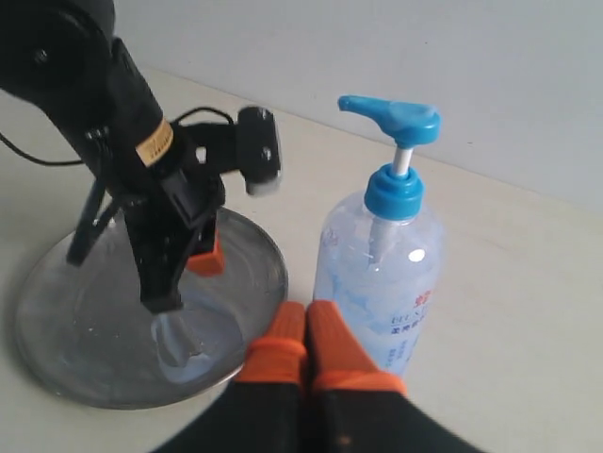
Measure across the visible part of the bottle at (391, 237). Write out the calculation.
True size: about 8.0 cm
Edge pixels: (324, 228), (442, 244)
Size in pixels = sqrt((442 - 324)^2 + (244 - 228)^2) = 119 px
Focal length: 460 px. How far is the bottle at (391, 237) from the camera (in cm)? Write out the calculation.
Distance = focal length * true size / size in pixels = 460 * 8.0 / 119 = 30.9 cm
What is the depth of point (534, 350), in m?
0.457
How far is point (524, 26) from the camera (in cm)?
54.5
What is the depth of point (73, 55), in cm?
24.7
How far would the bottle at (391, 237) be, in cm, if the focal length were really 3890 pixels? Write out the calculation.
Distance = focal length * true size / size in pixels = 3890 * 8.0 / 119 = 261.5 cm
